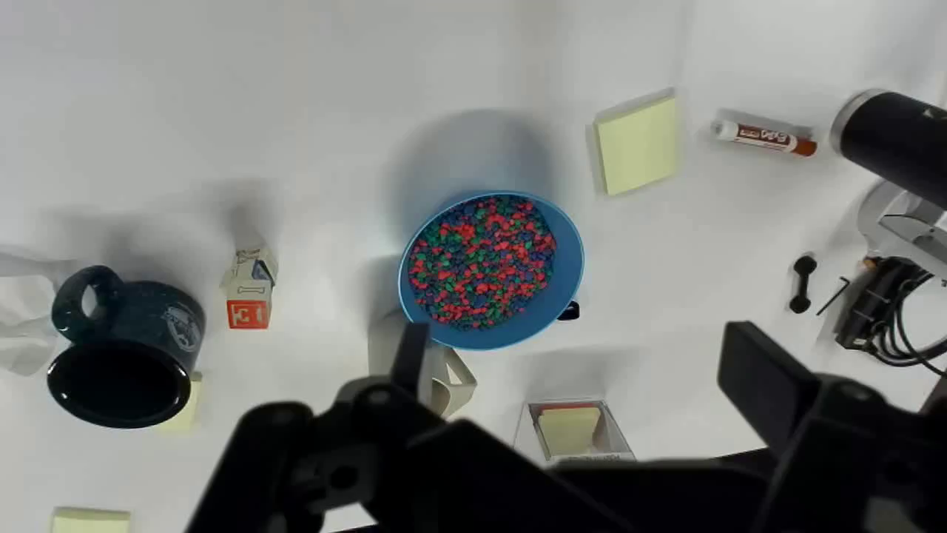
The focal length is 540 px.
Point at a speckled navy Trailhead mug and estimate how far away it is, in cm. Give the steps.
Pixel: (120, 374)
Endpoints: (103, 425), (137, 281)
Size in the image = √((137 − 103)² + (425 − 281)²) = 148 px
Real size ≈ 12.7 cm
Distance from the camera = focal length × real size / size in the image = 540 × 12.7 / 148 = 46.3 cm
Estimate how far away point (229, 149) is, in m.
0.457
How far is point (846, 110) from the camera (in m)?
0.545
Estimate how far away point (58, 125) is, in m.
0.422
